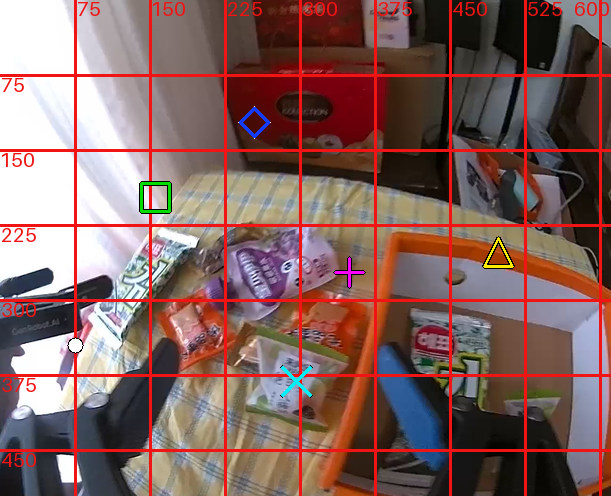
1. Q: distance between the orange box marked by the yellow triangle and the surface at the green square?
421 millimetres
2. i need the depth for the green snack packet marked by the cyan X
180 millimetres
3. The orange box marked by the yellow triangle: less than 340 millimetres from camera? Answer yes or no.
Yes
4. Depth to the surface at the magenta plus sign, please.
278 millimetres
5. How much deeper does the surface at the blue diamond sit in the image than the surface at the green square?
213 millimetres
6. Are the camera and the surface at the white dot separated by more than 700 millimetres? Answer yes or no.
No
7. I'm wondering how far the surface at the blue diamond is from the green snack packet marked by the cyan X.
562 millimetres
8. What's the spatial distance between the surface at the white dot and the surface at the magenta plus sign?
504 millimetres
